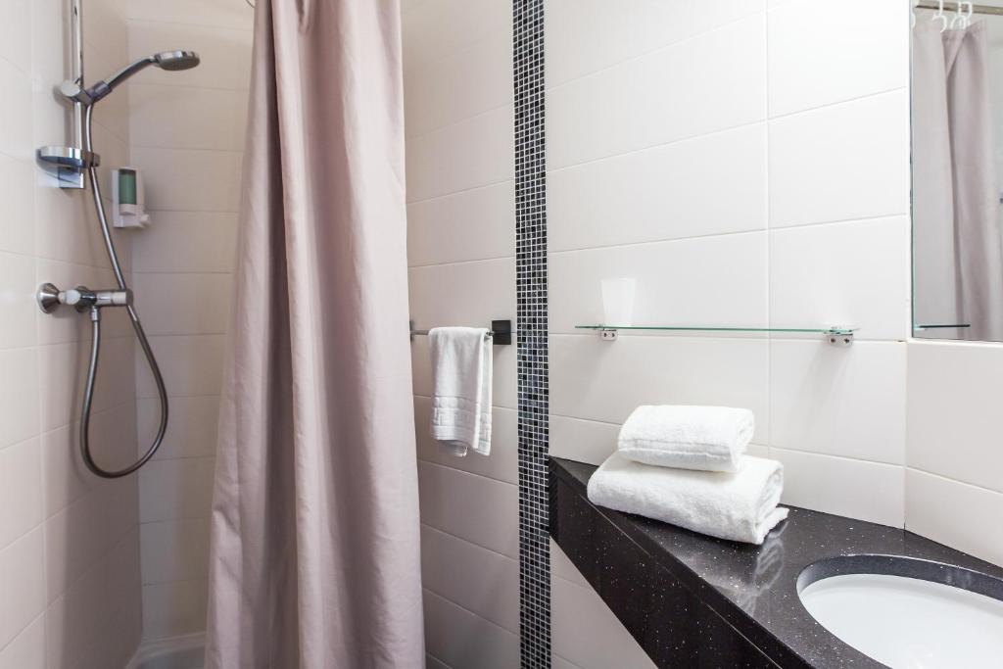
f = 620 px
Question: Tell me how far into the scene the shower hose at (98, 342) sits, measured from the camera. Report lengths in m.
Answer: I'd estimate 1.56 meters.

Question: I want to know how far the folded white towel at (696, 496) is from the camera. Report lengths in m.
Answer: The camera is 1.09 meters from the folded white towel at (696, 496).

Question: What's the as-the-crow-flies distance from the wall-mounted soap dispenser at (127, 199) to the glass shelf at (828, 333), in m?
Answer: I get 1.83 meters.

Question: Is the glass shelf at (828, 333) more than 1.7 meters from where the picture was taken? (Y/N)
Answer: N

